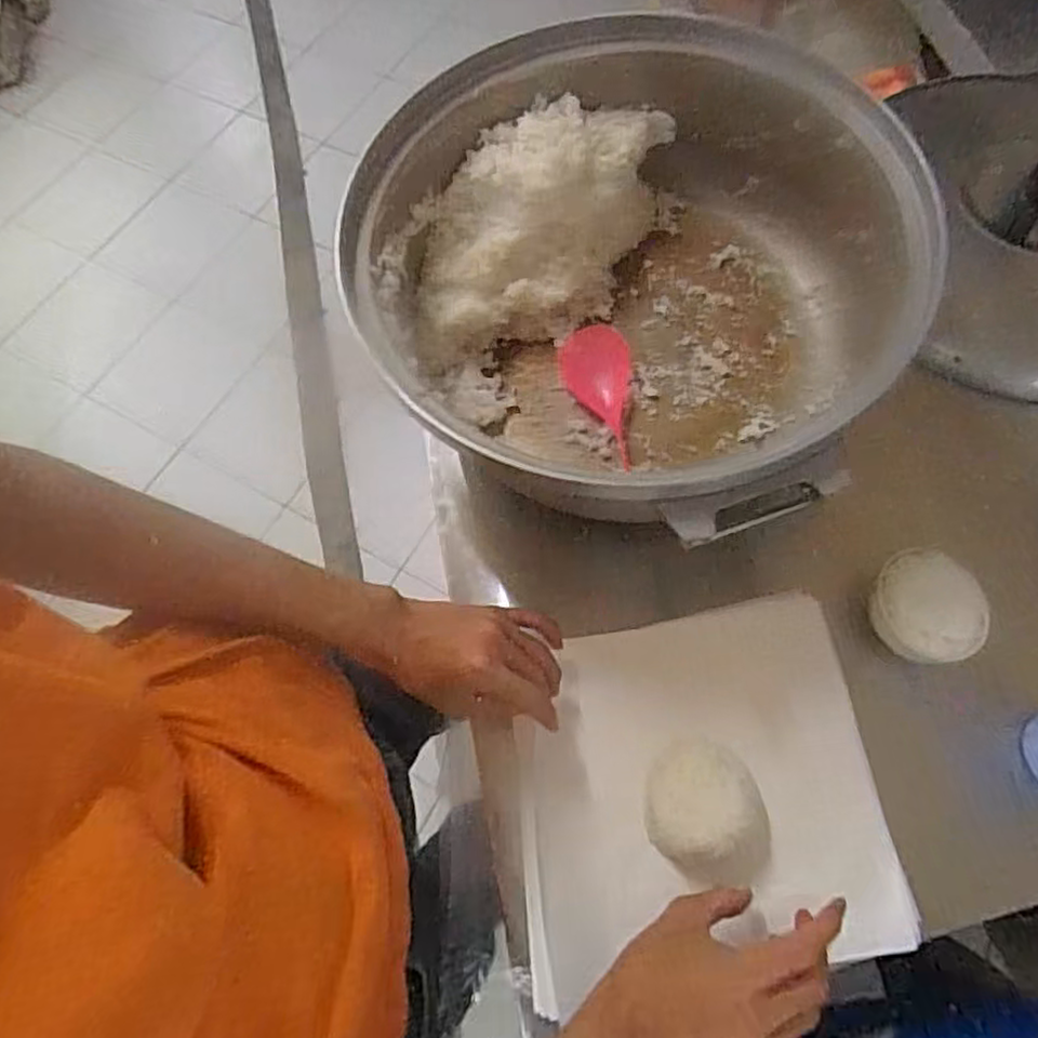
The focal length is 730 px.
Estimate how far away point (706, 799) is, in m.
0.529
